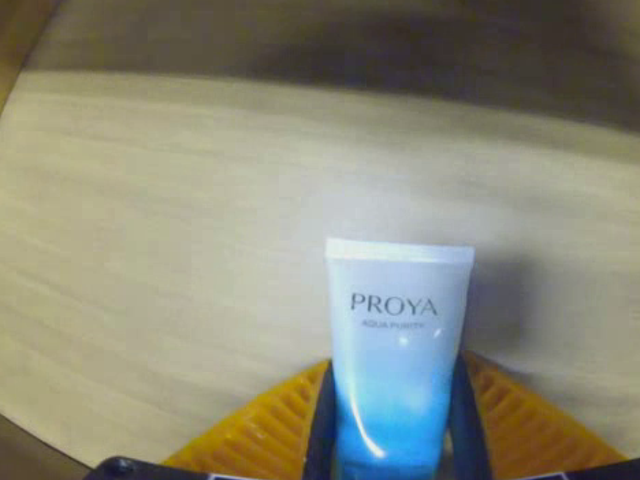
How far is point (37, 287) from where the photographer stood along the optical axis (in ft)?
0.565

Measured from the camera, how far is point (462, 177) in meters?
0.148

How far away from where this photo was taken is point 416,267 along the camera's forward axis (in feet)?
0.377

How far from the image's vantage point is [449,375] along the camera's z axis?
125mm

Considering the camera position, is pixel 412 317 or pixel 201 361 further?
pixel 201 361

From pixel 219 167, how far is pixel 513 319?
0.409 ft

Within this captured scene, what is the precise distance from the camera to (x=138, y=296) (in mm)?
164

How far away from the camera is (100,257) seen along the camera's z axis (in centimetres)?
16.9

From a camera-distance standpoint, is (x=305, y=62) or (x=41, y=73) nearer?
(x=305, y=62)

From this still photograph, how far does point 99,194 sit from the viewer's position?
6.81 inches

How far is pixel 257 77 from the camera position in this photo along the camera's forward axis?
0.551ft

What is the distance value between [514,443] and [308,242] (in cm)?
10.0

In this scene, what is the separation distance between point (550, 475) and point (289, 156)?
142 millimetres

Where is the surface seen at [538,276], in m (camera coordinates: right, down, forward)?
(0.074, 0.016, 0.138)

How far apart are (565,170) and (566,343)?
73mm

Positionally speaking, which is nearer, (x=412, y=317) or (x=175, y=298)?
(x=412, y=317)

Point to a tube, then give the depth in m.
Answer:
[395,352], 0.121 m

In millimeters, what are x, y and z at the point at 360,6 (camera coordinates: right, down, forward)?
(14, -115, 165)
